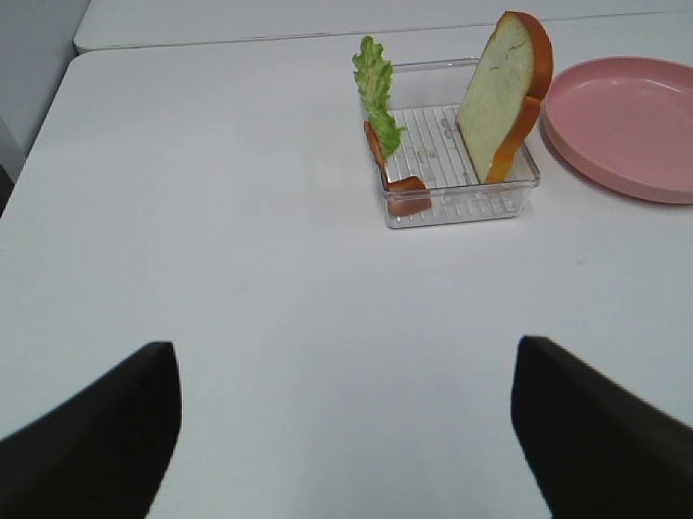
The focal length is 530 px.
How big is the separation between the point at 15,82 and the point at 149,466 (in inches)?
22.61

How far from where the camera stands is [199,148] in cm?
54.8

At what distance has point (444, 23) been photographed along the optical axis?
703mm

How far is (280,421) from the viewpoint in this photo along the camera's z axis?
1.189 feet

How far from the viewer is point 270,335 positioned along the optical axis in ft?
1.330

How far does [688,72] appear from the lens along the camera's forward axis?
573mm

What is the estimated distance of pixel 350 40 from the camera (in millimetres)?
680

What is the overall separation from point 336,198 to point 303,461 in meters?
0.239

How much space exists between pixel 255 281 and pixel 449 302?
158mm

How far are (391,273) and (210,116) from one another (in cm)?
28.3

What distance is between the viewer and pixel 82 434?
80 millimetres

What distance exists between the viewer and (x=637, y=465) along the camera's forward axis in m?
0.076

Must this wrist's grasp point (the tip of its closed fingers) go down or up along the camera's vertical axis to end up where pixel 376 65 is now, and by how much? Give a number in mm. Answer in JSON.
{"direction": "up", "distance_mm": 190}

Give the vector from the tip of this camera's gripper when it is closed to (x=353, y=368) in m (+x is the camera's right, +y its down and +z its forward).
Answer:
(0.007, 0.064, 0.266)

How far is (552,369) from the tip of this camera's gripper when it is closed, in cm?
4.4

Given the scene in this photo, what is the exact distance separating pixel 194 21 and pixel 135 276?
421 mm

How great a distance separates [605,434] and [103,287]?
1.395ft

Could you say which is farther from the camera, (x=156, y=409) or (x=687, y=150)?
(x=687, y=150)

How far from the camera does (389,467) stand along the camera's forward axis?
1.121ft

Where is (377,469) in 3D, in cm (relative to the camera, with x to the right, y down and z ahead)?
(2.1, 14.9, 34.1)

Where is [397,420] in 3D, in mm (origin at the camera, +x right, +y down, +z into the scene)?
(36, 124, 362)

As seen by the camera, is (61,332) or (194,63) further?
(194,63)

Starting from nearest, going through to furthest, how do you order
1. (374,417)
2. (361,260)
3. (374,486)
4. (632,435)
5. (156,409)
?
1. (632,435)
2. (156,409)
3. (374,486)
4. (374,417)
5. (361,260)

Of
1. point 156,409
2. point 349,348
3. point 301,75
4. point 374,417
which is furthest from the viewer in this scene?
point 301,75

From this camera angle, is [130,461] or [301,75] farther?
[301,75]

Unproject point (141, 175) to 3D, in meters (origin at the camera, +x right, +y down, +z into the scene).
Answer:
(-0.198, -0.059, 0.523)

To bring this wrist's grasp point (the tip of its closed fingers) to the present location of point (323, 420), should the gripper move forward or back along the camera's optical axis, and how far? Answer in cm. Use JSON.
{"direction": "forward", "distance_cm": 24.2}
